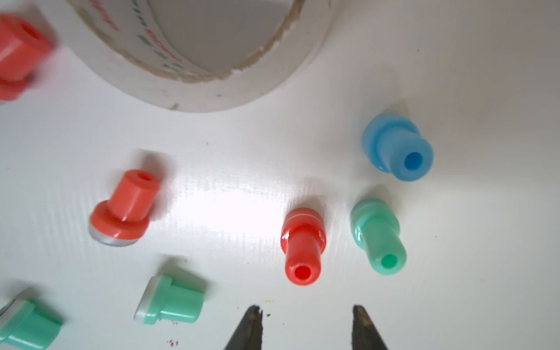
Looking at the spot at pixel (253, 314) and the spot at pixel (27, 182), the one further back is the spot at pixel (27, 182).
Along the camera's viewing axis, the spot at pixel (406, 38) is five inches out.
The depth of the spot at pixel (372, 111) is five inches.
Judging by eye, the spot at pixel (266, 156) is five inches from the camera.
Judging by eye, the spot at pixel (141, 180) is five inches from the camera.
A straight line from the spot at pixel (372, 111) to the spot at pixel (27, 182) would be eight inches long.
